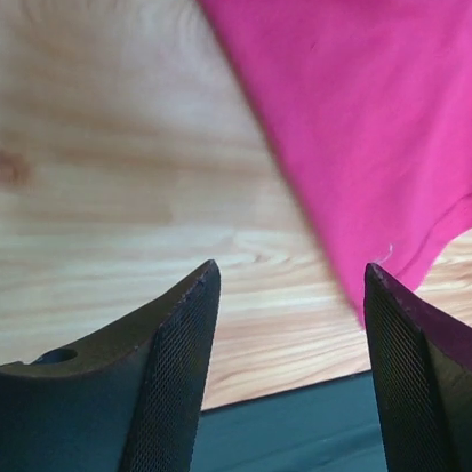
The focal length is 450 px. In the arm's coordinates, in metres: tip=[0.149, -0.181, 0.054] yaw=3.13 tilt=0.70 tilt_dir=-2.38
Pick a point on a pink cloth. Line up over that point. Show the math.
Pink cloth: pixel (396, 60)
Spot straight below the gripper: (238, 232)
Gap right in the image ~ 0.072 m
Gap up in the image ~ 0.065 m
Image right, in the arm's axes = (cos(yaw), sin(yaw)) = (cos(3.13), sin(3.13)) = (-1.000, 0.012)
Image up, in the arm's axes = (-sin(yaw), cos(yaw)) = (-0.012, -1.000)
Move = gap right * image right + gap up * image up = 0.072 * (-1.000, 0.012) + 0.065 * (-0.012, -1.000) = (-0.073, -0.064) m
Target = tip + move = (0.149, -0.181) + (-0.073, -0.064) = (0.076, -0.245) m
Distance to move = sqrt((-0.073)**2 + (-0.064)**2) = 0.097 m
Lined up before moving (within 0.02 m)? 0.097 >= 0.02, so no
